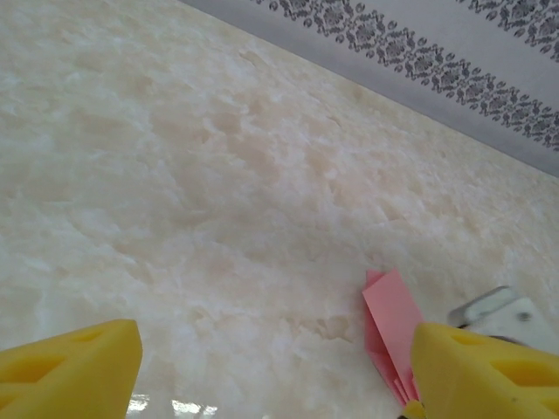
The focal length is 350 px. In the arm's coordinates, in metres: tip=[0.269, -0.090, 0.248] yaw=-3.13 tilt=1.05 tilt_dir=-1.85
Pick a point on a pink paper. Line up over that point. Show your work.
Pink paper: at (389, 326)
Spot straight below the gripper: (145, 383)
Error right in the picture ≈ 0.242 m
Error up in the picture ≈ 0.063 m
Picture right, in the arm's axes = (cos(yaw), sin(yaw)) = (cos(-3.13), sin(-3.13)) = (-1.000, -0.012)
Picture up, in the arm's axes = (-sin(yaw), cos(yaw)) = (0.012, -1.000)
Move = error right · picture right + error up · picture up = 0.242 · (-1.000, -0.012) + 0.063 · (0.012, -1.000) = (-0.241, -0.066) m
Target = tip + move = (0.269, -0.090) + (-0.241, -0.066) = (0.028, -0.156) m
Length of the move = √((-0.241)² + (-0.066)²) = 0.250 m
Lined up to begin with (within 0.02 m)? 0.250 ≥ 0.02, so no
